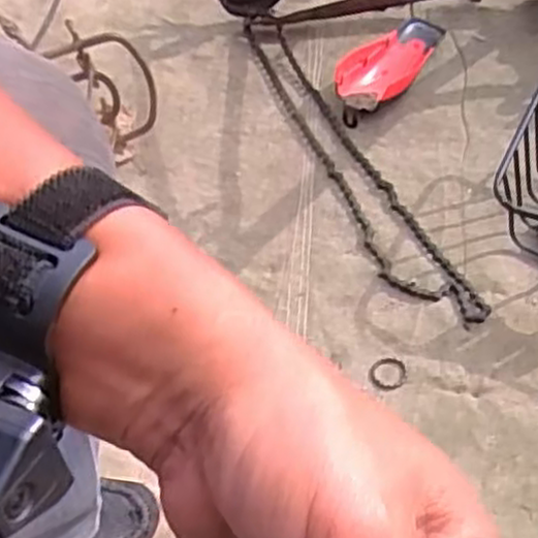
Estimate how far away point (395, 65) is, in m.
0.951
